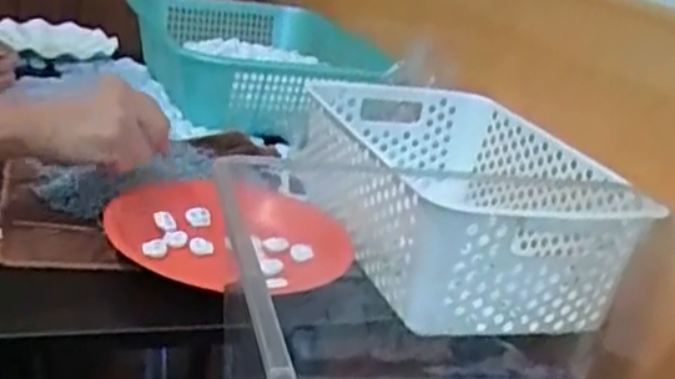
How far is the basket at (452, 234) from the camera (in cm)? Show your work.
Opposite edges: (307, 85), (623, 273)
True size ≈ 32.7 cm
Apparent size = √((623 − 307)² + (273 − 85)²) = 368 px
Focal length ≈ 850 px
Distance = focal length × true size ÷ apparent size = 850 × 32.7 ÷ 368 = 75.5 cm
